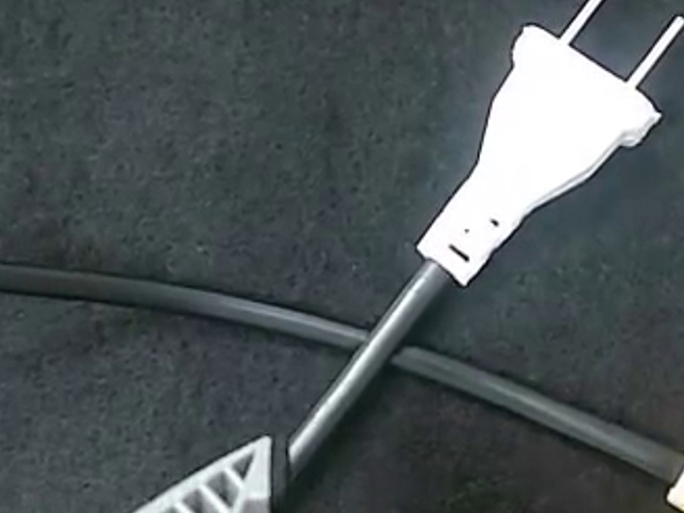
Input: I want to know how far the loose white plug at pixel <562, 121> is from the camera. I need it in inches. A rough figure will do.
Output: 6 inches, roughly.
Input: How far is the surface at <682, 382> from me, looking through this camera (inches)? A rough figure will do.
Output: It's about 6 inches away.
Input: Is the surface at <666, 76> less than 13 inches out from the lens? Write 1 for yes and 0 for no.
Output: 1
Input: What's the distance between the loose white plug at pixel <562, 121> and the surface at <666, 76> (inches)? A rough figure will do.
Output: Roughly 1 inch.
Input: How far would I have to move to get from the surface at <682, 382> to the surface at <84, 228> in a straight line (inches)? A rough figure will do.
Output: Straight line: 4 inches.
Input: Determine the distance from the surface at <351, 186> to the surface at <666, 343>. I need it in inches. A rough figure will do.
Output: About 2 inches.
